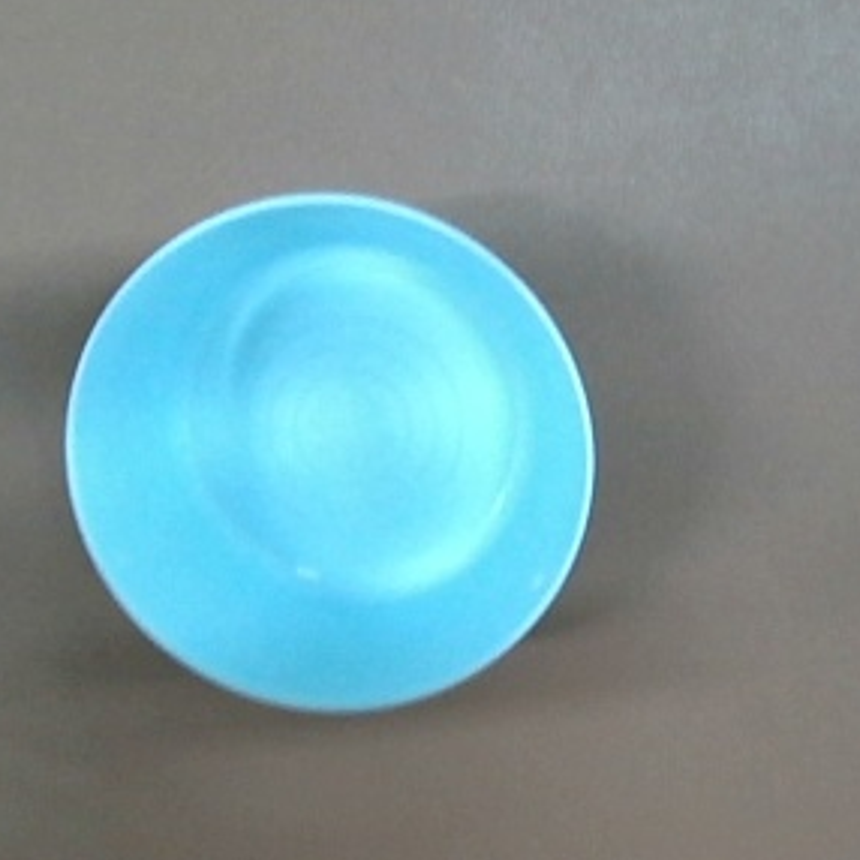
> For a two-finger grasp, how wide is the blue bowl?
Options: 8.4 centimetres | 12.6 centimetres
12.6 centimetres
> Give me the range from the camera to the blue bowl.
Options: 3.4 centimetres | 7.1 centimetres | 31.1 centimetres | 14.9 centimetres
31.1 centimetres
